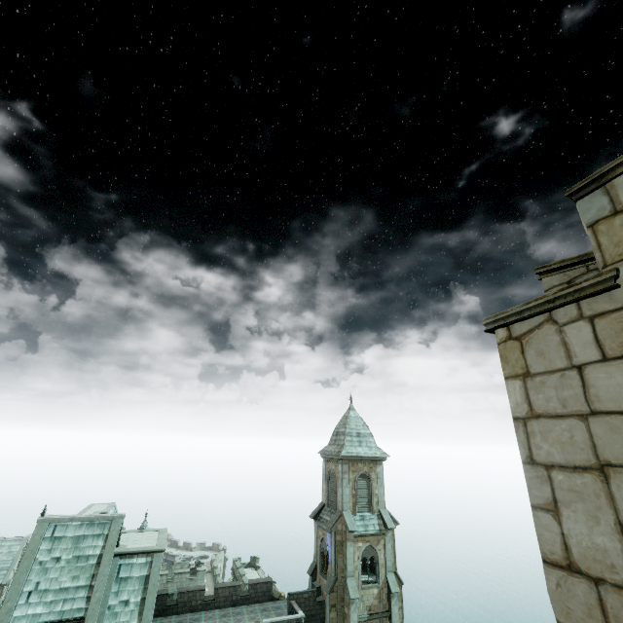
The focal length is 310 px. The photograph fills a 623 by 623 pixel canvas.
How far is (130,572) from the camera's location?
2350 cm

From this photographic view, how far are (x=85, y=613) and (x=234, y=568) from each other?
32918mm

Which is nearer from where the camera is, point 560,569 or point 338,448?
point 560,569

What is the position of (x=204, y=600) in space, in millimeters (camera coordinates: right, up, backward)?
(-9699, -26262, -28344)

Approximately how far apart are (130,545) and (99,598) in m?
4.40

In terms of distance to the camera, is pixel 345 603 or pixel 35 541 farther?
pixel 345 603

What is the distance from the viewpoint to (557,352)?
2574 mm

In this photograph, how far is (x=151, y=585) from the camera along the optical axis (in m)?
23.3

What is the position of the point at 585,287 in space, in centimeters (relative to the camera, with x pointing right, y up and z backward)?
(214, 19, -243)

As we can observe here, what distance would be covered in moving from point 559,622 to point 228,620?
117 ft

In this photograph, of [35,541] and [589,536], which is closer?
[589,536]

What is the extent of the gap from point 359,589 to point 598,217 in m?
35.7

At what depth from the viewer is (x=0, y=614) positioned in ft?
62.7

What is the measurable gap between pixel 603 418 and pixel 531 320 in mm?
907

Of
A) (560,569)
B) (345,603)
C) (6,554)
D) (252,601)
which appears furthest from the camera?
(6,554)

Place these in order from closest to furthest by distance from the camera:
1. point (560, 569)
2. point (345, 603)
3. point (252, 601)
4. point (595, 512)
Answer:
1. point (595, 512)
2. point (560, 569)
3. point (345, 603)
4. point (252, 601)

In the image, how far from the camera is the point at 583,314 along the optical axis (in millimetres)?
2438

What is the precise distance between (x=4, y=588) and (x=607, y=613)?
93722mm

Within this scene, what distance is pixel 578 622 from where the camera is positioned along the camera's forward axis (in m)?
2.15

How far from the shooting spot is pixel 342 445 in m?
33.2

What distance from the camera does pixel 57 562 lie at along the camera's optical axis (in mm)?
21656

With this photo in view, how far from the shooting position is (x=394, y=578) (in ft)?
94.2

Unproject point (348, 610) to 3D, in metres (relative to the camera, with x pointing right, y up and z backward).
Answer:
(3.17, -25.33, -26.36)
